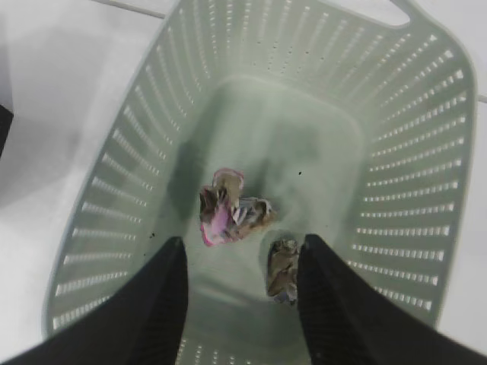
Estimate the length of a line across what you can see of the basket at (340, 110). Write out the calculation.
True size ≈ 15.7 cm
Edges: (104, 143), (461, 215)
Size in the image = √((461 − 104)² + (215 − 143)²) = 364 px
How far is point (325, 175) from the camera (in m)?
0.255
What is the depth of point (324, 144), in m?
0.259
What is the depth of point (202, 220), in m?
0.222
